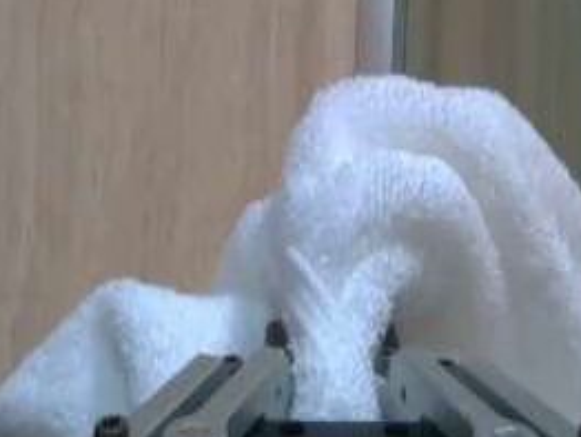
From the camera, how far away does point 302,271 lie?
0.189 meters

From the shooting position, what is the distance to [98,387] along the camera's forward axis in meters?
0.214

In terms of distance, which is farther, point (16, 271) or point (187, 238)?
point (187, 238)

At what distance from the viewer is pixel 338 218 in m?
0.191

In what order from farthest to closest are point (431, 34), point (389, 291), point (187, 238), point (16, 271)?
point (431, 34)
point (187, 238)
point (16, 271)
point (389, 291)

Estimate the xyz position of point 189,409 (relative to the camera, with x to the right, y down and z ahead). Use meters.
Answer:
(-0.021, 0.029, 0.153)

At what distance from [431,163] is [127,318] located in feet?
0.303

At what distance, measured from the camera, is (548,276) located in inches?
8.49

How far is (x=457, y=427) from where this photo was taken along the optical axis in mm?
148

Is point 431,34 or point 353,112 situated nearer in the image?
point 353,112

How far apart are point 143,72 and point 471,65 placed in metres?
0.338

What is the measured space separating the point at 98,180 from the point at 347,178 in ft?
1.152

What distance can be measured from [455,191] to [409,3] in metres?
0.581

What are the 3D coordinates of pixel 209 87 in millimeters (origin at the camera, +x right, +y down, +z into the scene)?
(-67, -82, 592)

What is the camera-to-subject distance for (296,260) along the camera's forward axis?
0.191 metres

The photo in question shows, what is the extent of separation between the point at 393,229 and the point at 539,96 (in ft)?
1.707

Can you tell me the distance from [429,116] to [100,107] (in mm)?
348

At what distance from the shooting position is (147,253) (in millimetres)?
553

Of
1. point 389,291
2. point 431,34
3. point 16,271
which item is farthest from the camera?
point 431,34

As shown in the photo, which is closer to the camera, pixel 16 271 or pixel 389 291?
pixel 389 291

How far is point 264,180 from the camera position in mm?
656

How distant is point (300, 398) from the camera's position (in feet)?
0.582

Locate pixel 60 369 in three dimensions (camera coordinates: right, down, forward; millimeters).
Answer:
(-68, 33, 221)
